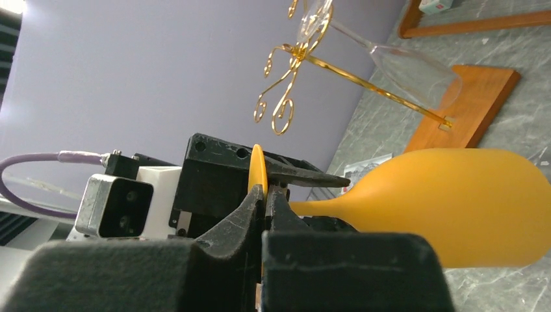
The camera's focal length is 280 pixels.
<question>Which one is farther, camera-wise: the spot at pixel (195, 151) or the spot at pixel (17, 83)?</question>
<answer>The spot at pixel (17, 83)</answer>
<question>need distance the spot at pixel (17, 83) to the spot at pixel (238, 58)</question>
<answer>Roughly 557 mm</answer>
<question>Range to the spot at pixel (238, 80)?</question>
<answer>Roughly 765 mm</answer>
